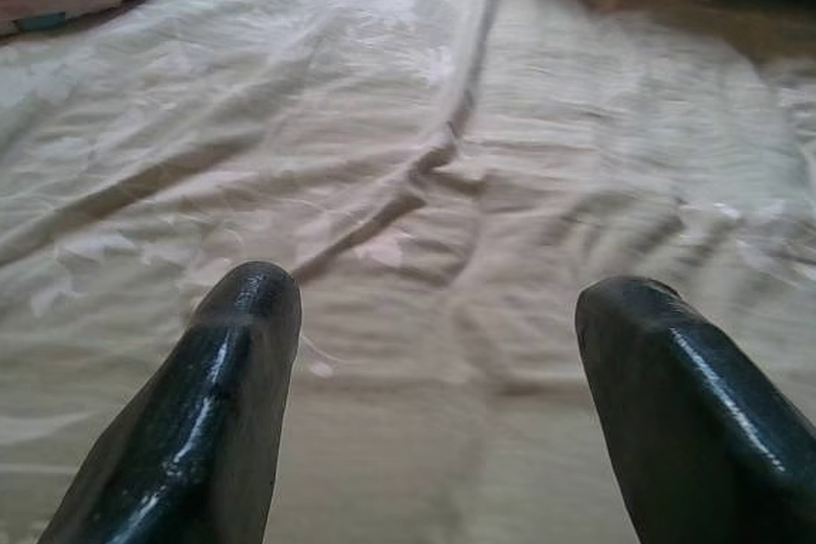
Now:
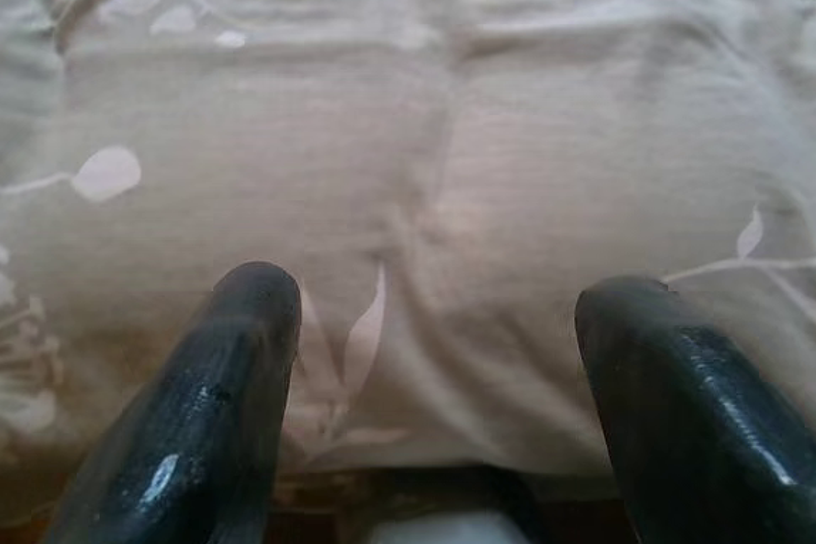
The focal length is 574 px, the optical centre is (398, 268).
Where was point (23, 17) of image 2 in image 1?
[168, 338]
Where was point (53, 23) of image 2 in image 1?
hidden
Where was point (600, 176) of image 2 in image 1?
[608, 514]
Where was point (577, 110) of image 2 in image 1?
[589, 450]
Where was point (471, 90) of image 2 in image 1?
[503, 425]
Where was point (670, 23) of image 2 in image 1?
hidden
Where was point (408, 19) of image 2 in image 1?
[456, 360]
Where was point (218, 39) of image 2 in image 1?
[310, 367]
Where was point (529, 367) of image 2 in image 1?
out of view
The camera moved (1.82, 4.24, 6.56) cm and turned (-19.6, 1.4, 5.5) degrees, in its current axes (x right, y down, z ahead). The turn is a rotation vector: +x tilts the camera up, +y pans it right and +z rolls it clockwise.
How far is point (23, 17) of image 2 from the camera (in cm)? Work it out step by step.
Same point in image 1: (168, 338)
Lens distortion: small
With the camera's turn undone = (168, 338) rotated by (19.6, -1.4, -5.5) degrees = (147, 162)
Parallax in y = 162 - 17 = 145 px
Pixels from centre = 162 - 268 = -106 px
Depth = (focal length * move down - pixels from centre * move ahead) / parallax = (574 * 4.24 - (-106) * 6.56) / 145 = (2433.76 - (-695.36)) / 145 = 3129.12 / 145 = 21.6 cm
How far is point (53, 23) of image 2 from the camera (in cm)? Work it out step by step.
Same point in image 1: hidden, so can't triangulate
Depth by eye: about 21.0 cm
